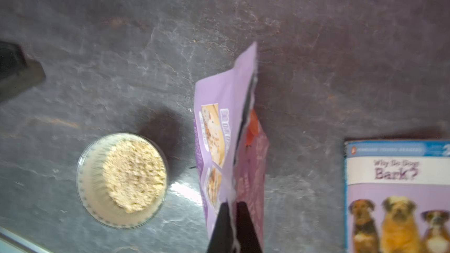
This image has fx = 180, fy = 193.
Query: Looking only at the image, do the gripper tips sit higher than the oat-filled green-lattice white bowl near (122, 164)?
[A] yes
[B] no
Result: B
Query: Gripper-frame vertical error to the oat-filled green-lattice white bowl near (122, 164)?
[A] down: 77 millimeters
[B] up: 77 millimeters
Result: A
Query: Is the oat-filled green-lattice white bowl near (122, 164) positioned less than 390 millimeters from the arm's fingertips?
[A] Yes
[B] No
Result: A
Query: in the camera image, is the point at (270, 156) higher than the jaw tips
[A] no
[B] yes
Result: B
